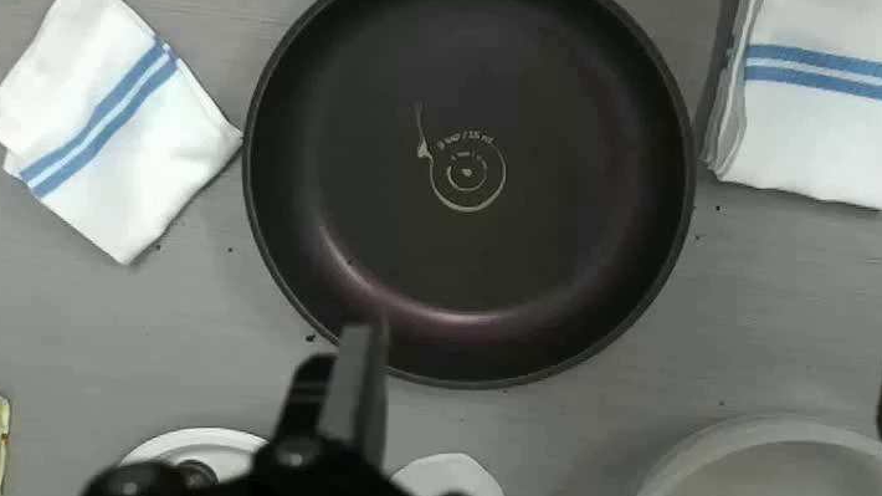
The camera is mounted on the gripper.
To pick up the towel at (113, 129), how wide is it across? Answer in millimetres. Number only.
159
Work out how far the towel at (113, 129) is from the camera's viewpoint. Answer in millimetres. Number only.
663
